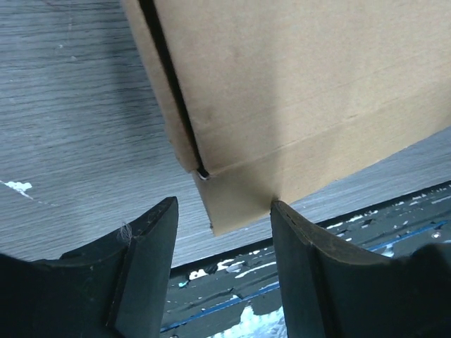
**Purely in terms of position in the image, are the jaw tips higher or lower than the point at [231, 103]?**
lower

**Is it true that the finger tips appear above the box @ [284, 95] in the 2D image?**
no

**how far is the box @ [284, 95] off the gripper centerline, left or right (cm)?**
right 2.6

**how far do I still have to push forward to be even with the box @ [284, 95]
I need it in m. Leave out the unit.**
0.014

